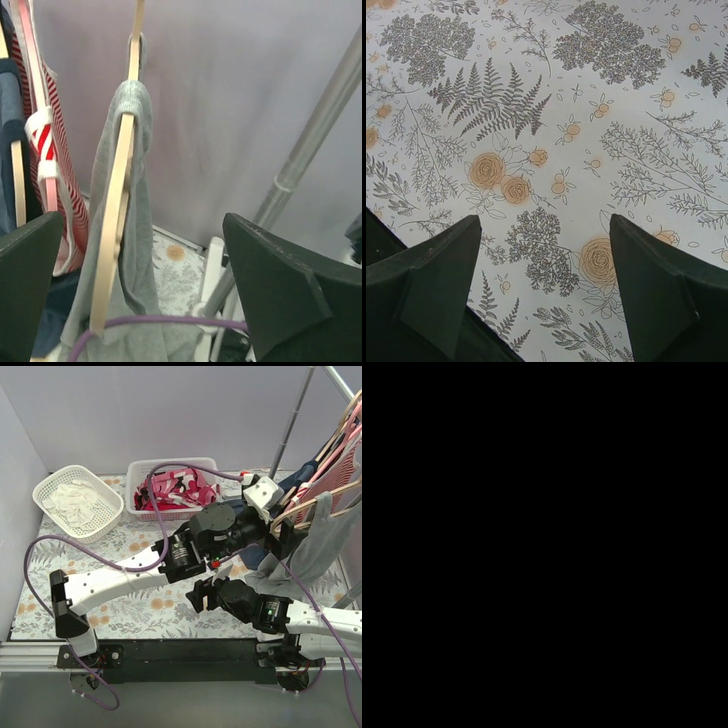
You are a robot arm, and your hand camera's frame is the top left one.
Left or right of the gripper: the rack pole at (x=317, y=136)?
Confirmed: right.
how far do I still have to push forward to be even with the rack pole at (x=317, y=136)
11.5 cm from the fingertips.
